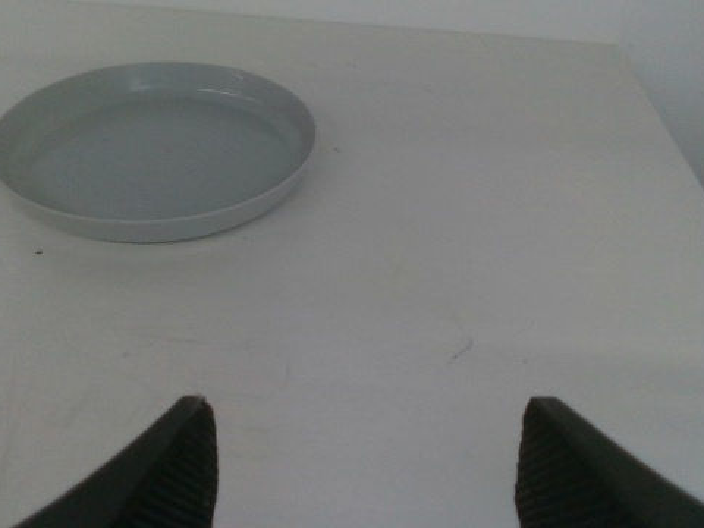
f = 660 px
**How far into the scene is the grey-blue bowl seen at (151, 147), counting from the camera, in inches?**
Somewhere near 16.1 inches.

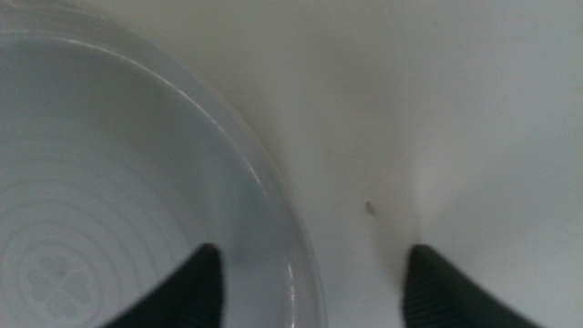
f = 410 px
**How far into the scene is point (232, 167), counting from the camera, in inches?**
Somewhere near 5.0 inches.

